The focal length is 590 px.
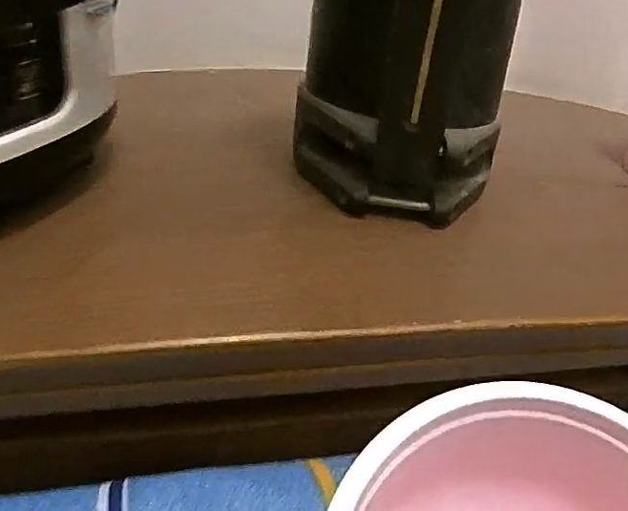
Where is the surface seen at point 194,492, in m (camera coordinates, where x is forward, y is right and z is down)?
(0.194, -0.044, 0.083)

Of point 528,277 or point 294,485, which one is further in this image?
point 528,277

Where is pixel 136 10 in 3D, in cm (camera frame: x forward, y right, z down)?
(49.4, -16.0, -23.3)

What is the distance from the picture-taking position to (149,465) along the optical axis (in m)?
0.220

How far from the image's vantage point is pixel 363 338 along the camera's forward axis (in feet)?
0.696

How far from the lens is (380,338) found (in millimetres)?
214

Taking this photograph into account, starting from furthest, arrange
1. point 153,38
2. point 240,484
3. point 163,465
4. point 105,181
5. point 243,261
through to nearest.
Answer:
point 153,38 → point 105,181 → point 243,261 → point 163,465 → point 240,484

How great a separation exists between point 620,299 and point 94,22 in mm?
284

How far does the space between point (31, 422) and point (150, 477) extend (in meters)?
0.052

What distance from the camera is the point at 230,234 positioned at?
10.40 inches

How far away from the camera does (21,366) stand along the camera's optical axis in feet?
0.605

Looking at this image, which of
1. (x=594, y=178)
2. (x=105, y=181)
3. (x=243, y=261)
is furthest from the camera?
(x=594, y=178)

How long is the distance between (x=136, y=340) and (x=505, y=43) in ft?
0.741

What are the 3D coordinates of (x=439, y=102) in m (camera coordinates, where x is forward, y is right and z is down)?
(0.259, 0.056, -0.071)

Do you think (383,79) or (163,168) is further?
(163,168)

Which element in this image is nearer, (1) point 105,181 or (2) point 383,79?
(2) point 383,79

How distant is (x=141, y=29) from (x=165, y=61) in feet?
0.132

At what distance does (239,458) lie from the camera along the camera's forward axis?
230 millimetres

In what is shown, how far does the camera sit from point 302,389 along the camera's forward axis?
0.216 metres

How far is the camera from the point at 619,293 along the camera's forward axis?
0.862ft

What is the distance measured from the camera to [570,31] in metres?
0.583

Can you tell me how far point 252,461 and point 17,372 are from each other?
0.103 meters

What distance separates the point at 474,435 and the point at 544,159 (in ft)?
1.074
